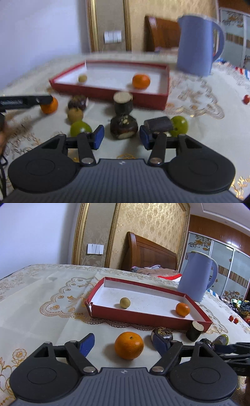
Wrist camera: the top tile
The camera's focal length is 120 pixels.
Of the dark chestnut-like fruit seen at <123, 129> and point <71, 47>, nearest the camera position is the dark chestnut-like fruit seen at <123, 129>.
The distance between the lens and point <34, 100> is 15.2 centimeters.
The depth of point <183, 126> is 14.2 centimeters.
As far as I can tell, point <176, 82> is 31.2 centimeters from the camera.
Comparing point <77, 12> with point <64, 177>, the object at greater depth is point <77, 12>.
The scene depth at point <170, 27> is 115.9 centimeters.
